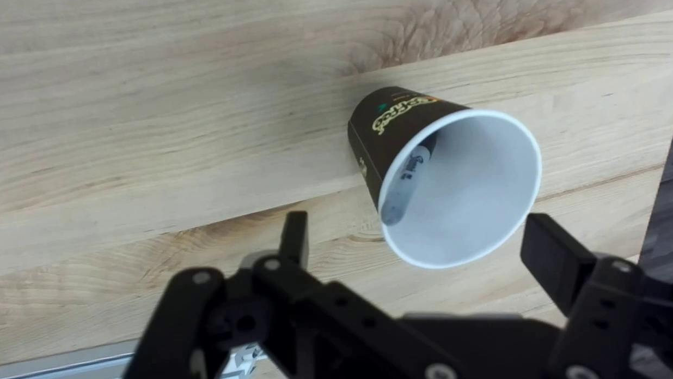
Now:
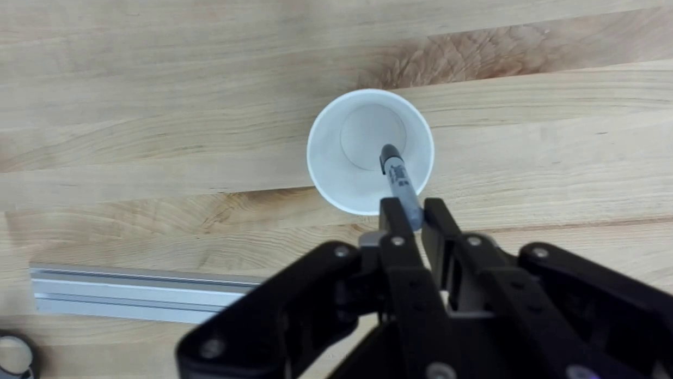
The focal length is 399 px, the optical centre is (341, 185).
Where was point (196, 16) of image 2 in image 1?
out of view
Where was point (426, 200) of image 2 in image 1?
moved
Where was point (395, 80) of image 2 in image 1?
[398, 54]
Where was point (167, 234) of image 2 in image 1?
[88, 303]
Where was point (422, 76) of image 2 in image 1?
[432, 46]
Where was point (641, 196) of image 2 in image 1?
[629, 153]
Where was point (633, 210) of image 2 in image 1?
[621, 167]
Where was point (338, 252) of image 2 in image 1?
on the gripper
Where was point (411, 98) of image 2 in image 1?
[418, 76]
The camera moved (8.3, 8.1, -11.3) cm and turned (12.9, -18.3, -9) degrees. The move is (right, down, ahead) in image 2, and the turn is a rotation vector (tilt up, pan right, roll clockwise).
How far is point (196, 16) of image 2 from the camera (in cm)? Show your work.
Match in image 1: out of view, so can't triangulate
Depth by eye: about 37.2 cm
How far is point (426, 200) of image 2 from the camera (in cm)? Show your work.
Match in image 1: it moved, so can't triangulate
Depth by eye: about 16.9 cm
